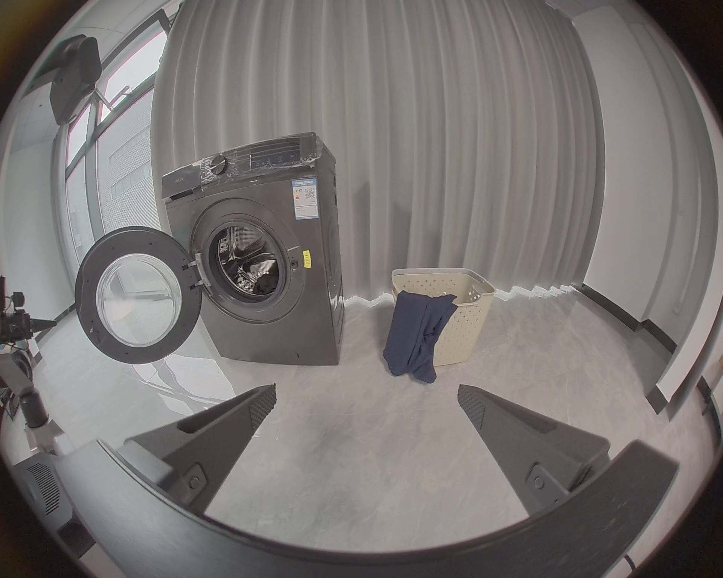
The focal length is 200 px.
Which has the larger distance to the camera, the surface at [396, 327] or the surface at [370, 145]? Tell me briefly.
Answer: the surface at [370, 145]
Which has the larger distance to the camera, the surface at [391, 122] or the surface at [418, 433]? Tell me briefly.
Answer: the surface at [391, 122]
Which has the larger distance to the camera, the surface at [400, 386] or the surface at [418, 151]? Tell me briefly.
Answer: the surface at [418, 151]
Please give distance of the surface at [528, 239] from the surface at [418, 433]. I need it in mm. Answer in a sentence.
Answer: It comes to 1389 mm.
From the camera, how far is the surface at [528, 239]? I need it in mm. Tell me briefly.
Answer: Close to 1088 mm.
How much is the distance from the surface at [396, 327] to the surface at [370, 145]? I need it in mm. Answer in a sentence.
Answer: It's about 876 mm.
